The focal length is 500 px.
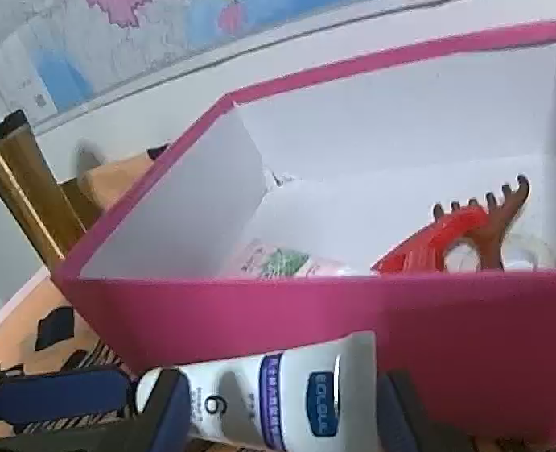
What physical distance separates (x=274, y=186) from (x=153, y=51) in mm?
219

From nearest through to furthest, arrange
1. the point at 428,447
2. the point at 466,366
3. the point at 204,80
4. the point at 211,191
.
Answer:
the point at 428,447 → the point at 466,366 → the point at 211,191 → the point at 204,80

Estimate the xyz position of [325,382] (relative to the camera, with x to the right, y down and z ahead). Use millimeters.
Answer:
(12, 41, 126)

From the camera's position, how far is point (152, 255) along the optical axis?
0.353m

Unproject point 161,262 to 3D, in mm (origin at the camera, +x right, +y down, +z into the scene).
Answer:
(-86, 26, 358)

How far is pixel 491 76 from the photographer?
322 mm

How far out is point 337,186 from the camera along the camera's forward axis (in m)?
0.431

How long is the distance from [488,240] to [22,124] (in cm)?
50.0

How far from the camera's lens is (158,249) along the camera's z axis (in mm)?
358

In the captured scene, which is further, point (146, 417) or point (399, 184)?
point (399, 184)

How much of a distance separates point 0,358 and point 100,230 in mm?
253

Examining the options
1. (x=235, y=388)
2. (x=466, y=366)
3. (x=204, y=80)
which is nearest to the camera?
(x=235, y=388)

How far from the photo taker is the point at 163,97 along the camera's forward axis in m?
0.565

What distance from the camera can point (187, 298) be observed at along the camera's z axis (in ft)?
0.708

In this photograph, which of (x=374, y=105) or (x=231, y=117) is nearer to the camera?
(x=374, y=105)

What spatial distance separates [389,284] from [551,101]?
24.7 cm

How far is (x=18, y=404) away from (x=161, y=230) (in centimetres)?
21.0

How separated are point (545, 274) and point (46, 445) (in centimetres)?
14.6

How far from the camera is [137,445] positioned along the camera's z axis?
0.084m

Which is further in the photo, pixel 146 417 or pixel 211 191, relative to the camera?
pixel 211 191

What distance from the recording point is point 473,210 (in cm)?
27.8

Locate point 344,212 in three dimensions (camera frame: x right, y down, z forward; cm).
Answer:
(5.3, -1.1, 39.6)

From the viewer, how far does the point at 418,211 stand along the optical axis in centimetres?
35.5
